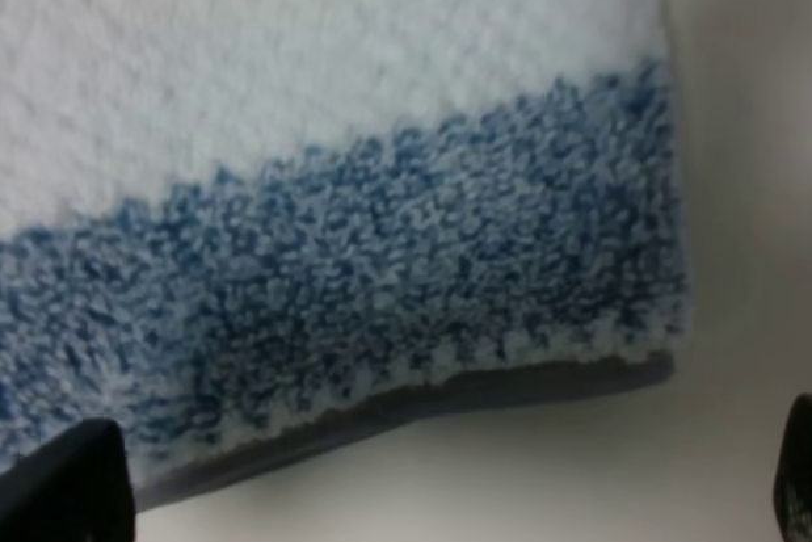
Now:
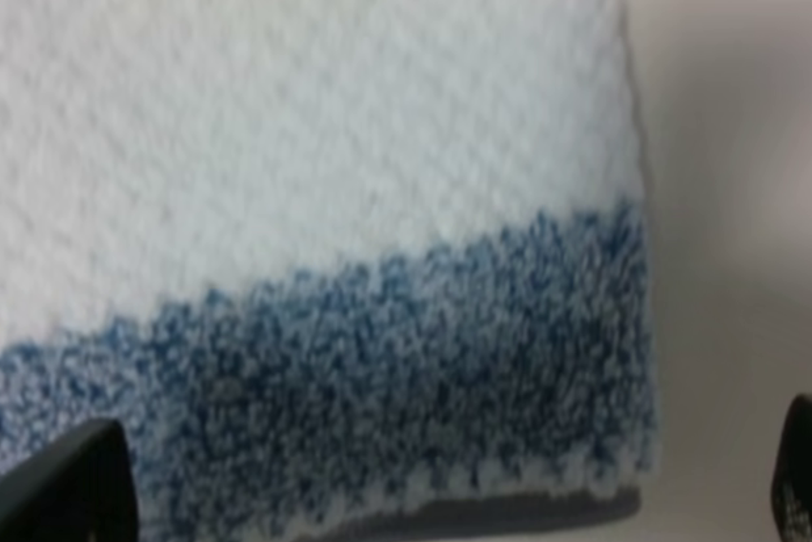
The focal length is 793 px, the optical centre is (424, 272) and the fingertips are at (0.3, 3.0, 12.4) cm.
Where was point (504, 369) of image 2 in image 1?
[527, 240]
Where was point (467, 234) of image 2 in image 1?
[482, 103]
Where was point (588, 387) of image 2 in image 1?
[615, 253]
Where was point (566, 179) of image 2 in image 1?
[583, 39]
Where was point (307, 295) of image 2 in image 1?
[319, 171]
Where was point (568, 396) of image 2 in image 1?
[595, 264]
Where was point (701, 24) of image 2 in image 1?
out of view
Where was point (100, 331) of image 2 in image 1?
[110, 213]
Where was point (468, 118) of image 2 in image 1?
out of view
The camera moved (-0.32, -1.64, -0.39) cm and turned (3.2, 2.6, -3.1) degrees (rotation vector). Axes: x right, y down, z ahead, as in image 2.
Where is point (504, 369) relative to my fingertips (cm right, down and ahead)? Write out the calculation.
Same point in image 1: (527, 240)
Lens distortion: small
With the camera's turn undone = (527, 240) rotated by (-3.2, -2.6, 3.1) degrees = (491, 289)
Parallax in y = 289 - 369 = -80 px
Pixels from centre = 289 - 272 = 17 px
Depth = (focal length × move down - pixels from centre × move ahead) / parallax = (793 × (-1.64) - 17 × (-0.39)) / (-80) = (-1300.52 - (-6.63)) / (-80) = -1293.89 / (-80) = 16.2 cm
Right of the camera = (x - centre x) × depth / focal length = (504 - 424) × 16.2 / 793 = 1.6 cm
Down from the camera = (y - centre y) × depth / focal length = (369 - 272) × 16.2 / 793 = 2.0 cm
Offset = (right, down, depth) - fingertips = (1.6, 2.0, 16.2) - (0.3, 3.0, 12.4) = (1.3, -1.0, 3.8) cm
Between the fingers? no
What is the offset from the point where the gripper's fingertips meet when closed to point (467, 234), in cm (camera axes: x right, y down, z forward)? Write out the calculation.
Same point in image 1: (482, 103)
Lens distortion: small
With the camera's turn undone = (482, 103) rotated by (-3.2, -2.6, 3.1) degrees = (453, 152)
Parallax in y = 152 - 234 = -82 px
Pixels from centre = 152 - 272 = -120 px
Depth = (focal length × move down - pixels from centre × move ahead) / parallax = (793 × (-1.64) - (-120) × (-0.39)) / (-82) = (-1300.52 - 46.8) / (-82) = -1347.32 / (-82) = 16.4 cm
Right of the camera = (x - centre x) × depth / focal length = (467 - 424) × 16.4 / 793 = 0.9 cm
Down from the camera = (y - centre y) × depth / focal length = (234 - 272) × 16.4 / 793 = -0.8 cm
Offset = (right, down, depth) - fingertips = (0.9, -0.8, 16.4) - (0.3, 3.0, 12.4) = (0.6, -3.8, 4.0) cm
Between the fingers? no
